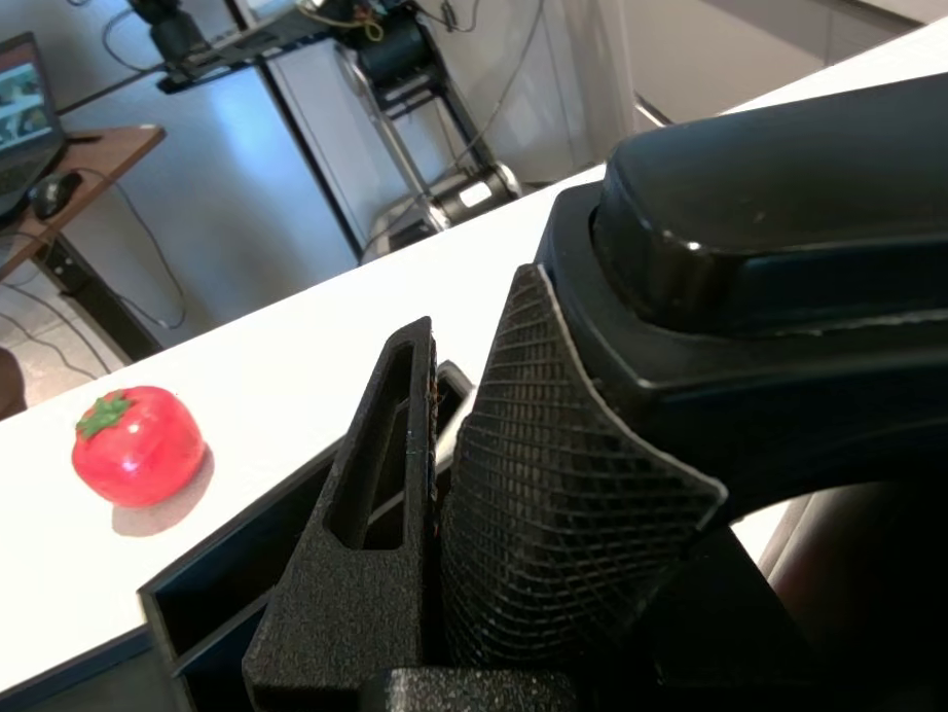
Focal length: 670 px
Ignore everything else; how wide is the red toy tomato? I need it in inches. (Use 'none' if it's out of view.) roughly 2.9 inches
